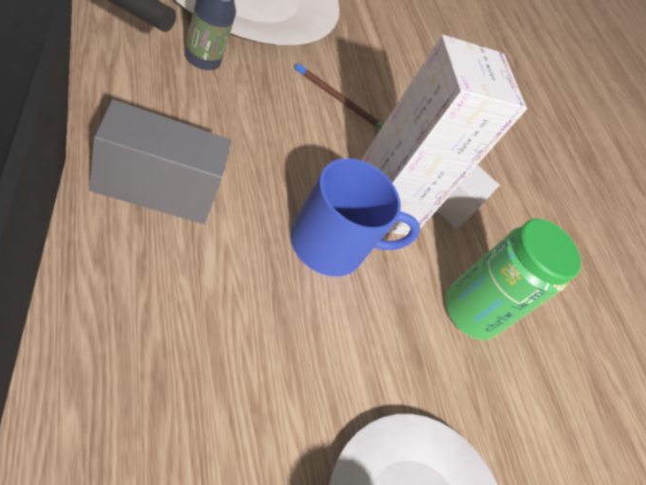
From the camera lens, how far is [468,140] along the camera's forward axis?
50.8 centimetres

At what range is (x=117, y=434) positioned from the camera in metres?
0.417

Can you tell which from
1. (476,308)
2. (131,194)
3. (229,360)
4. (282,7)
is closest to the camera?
(229,360)

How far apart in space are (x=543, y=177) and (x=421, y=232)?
0.266 m

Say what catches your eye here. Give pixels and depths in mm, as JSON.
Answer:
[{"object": "cube", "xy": [467, 197], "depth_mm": 637}, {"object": "jar", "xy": [513, 279], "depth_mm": 507}, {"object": "box", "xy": [445, 125], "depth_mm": 489}, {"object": "block", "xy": [157, 163], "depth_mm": 479}]

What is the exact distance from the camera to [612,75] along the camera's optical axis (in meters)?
1.074

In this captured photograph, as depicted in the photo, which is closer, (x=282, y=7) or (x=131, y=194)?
(x=131, y=194)

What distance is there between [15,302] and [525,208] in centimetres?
60.0

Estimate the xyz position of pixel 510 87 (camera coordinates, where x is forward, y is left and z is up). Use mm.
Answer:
(490, -164, 136)

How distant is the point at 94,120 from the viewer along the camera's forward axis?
0.561 meters

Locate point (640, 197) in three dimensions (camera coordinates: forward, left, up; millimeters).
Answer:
(868, -498, 70)

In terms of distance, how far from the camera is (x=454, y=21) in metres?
0.947

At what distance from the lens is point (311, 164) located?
0.639 m

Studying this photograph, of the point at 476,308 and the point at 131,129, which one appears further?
the point at 476,308

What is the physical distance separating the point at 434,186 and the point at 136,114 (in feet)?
0.926

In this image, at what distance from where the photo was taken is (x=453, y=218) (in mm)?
664

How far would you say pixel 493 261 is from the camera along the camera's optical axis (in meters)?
0.527

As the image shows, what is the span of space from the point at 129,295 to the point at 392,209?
0.811ft
